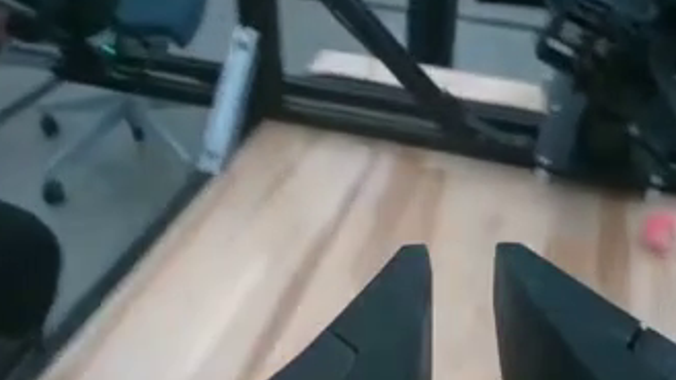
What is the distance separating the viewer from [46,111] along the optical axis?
2.158 metres

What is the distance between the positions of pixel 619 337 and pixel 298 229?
0.531 m

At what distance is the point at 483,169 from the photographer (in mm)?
659

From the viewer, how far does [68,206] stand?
5.999ft

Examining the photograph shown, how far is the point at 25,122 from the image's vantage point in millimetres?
2137

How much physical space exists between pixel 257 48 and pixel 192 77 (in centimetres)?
13.1

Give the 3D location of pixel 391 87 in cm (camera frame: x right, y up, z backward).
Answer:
(6.2, 11.8, -75.9)

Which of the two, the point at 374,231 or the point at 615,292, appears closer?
the point at 615,292

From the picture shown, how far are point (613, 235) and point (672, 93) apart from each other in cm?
22.4

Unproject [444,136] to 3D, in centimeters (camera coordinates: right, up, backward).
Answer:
(11.1, 5.6, -68.2)

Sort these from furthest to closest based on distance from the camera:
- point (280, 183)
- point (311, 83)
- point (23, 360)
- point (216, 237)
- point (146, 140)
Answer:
1. point (146, 140)
2. point (311, 83)
3. point (280, 183)
4. point (216, 237)
5. point (23, 360)

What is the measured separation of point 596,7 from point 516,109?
0.308 metres

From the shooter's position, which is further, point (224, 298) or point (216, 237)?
point (216, 237)

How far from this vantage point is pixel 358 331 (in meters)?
0.074

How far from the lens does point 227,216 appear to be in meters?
0.611

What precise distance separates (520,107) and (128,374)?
0.477 metres

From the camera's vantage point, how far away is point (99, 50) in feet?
2.572

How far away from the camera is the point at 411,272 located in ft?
0.305

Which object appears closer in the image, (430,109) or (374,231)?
(374,231)

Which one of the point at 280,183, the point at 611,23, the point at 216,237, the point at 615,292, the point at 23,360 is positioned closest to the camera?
the point at 611,23

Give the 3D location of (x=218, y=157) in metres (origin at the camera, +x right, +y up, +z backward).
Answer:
(-0.115, 0.033, -0.667)

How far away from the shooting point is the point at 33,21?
2.281 feet

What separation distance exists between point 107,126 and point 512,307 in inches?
81.56
